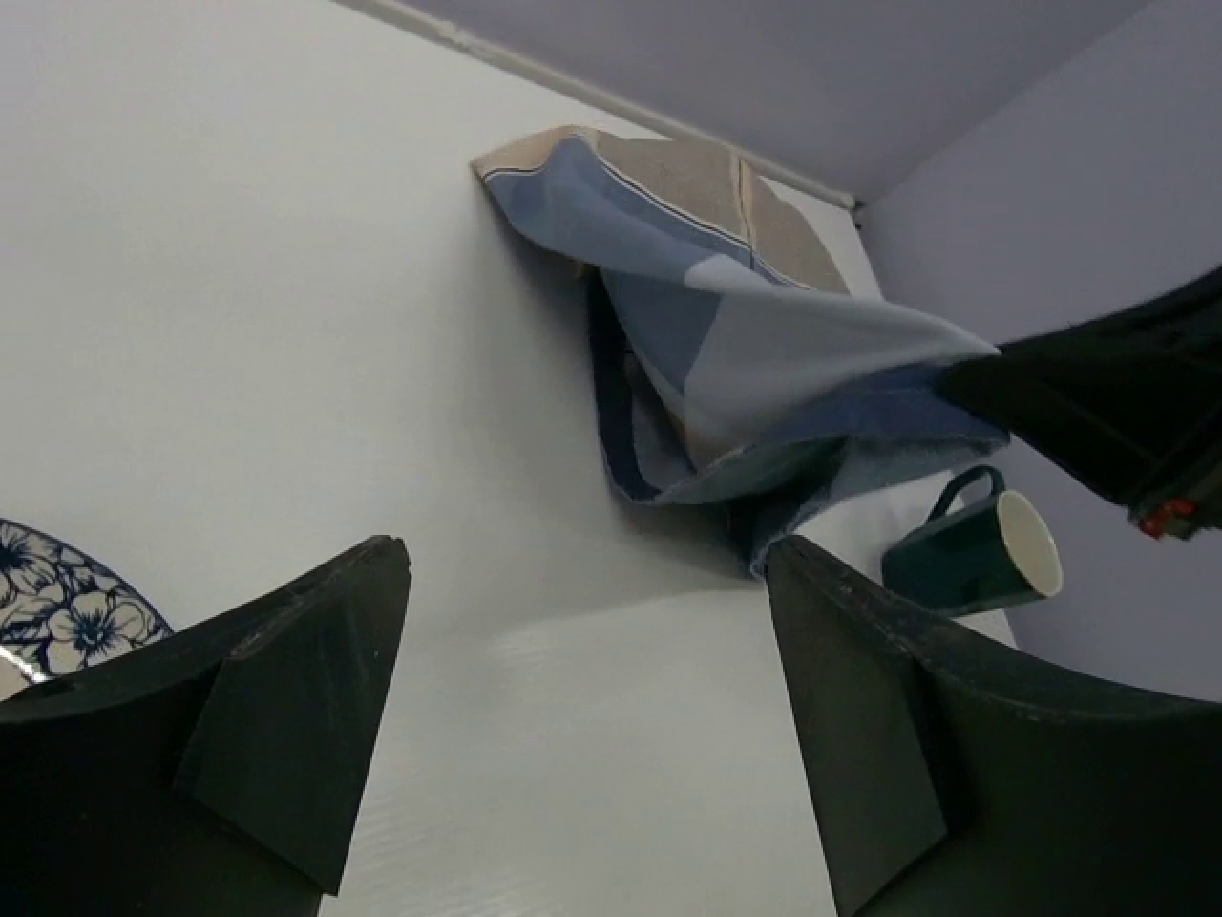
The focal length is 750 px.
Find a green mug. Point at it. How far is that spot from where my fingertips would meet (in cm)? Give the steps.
Where the fingertips would meet: at (586, 551), depth: about 14.9 cm
Green mug: at (978, 558), depth: about 54.2 cm
Forward = object depth - fingertip depth = 54.2 - 14.9 = 39.3 cm
Right of the fingertips: about 27.0 cm
Down from the fingertips: about 4.9 cm
Distance = sqrt(forward^2 + right^2 + down^2) = sqrt(39.3^2 + 27.0^2 + 4.9^2) = 47.9 cm
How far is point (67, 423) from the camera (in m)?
0.291
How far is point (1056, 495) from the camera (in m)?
0.738
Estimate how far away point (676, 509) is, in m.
0.486
